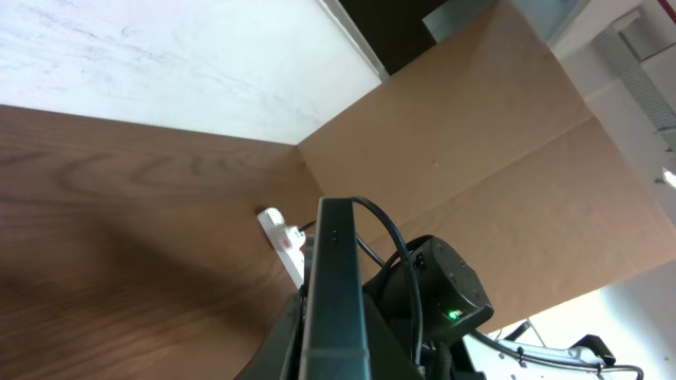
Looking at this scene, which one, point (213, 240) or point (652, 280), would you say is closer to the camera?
point (213, 240)

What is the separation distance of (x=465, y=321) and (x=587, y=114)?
0.904 meters

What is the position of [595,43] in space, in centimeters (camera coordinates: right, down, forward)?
(214.2, -123.6, 285.7)

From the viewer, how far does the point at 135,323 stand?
40.2cm

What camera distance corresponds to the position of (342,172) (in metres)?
1.120

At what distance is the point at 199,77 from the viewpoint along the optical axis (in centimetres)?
56.2

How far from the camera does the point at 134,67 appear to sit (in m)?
0.465

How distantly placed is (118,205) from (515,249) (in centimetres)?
93.4

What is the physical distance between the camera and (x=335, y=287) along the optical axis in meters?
0.078

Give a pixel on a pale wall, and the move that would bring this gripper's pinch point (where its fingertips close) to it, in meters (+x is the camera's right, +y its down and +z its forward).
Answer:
(158, 53), offset (-0.247, -0.221, 0.369)

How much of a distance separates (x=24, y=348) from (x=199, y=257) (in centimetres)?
24.7

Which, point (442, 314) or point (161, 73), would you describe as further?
point (161, 73)

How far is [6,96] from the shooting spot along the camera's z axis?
400 mm

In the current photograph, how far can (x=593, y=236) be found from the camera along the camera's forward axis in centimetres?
88.0

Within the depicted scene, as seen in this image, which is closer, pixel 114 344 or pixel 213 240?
pixel 114 344

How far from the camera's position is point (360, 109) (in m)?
1.090

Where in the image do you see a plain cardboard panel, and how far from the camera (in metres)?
[496,137], 0.952 metres

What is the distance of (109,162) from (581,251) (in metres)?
1.064

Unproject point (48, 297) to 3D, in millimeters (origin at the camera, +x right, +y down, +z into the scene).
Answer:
(-294, 107, 341)
